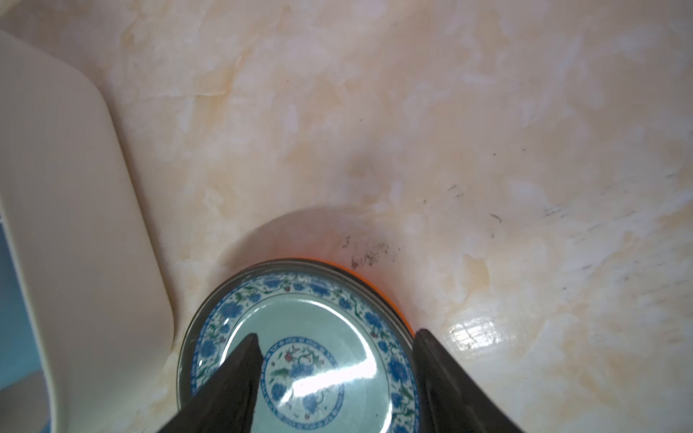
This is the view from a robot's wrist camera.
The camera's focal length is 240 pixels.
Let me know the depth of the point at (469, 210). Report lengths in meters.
0.145 meters
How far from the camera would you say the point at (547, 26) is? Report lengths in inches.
5.4 inches
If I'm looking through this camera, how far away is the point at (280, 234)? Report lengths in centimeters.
16.9 centimeters
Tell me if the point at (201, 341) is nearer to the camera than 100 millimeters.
no
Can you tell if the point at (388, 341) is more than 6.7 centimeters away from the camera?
yes
